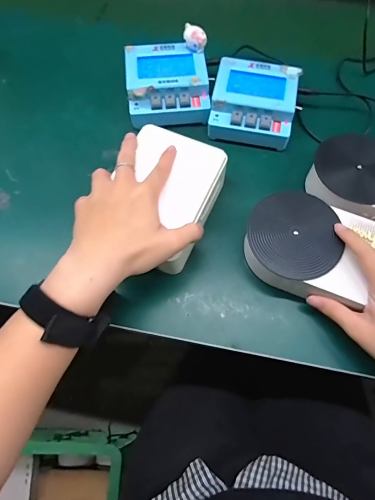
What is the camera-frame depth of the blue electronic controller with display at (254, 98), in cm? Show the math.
Opposite edges: (260, 61), (245, 144)
Actual span parallel to the image plane: about 10.7 cm
Span in pixels = sqrt((260 - 245)^2 + (144 - 61)^2) = 84 px
Focal length: about 330 px
Distance = focal length * actual span / span in pixels = 330 * 10.7 / 84 = 42.0 cm
